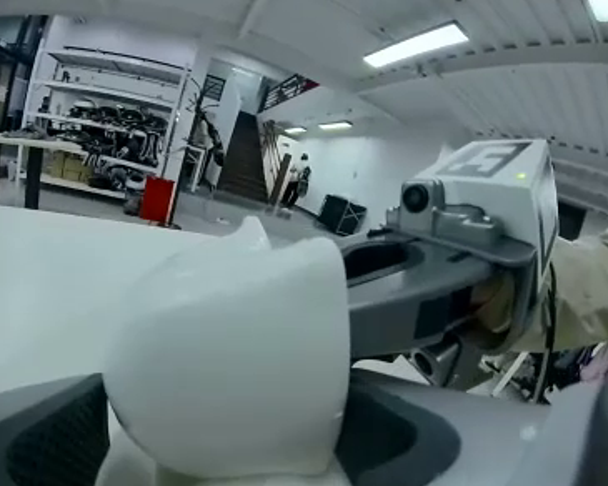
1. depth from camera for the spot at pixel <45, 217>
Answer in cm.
~21.5 centimeters
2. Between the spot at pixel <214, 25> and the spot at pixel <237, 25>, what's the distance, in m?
~0.334 meters
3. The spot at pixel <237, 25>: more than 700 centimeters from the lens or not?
Nope
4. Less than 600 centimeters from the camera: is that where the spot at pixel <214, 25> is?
Yep
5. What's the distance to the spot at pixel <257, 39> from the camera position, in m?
~3.133 meters
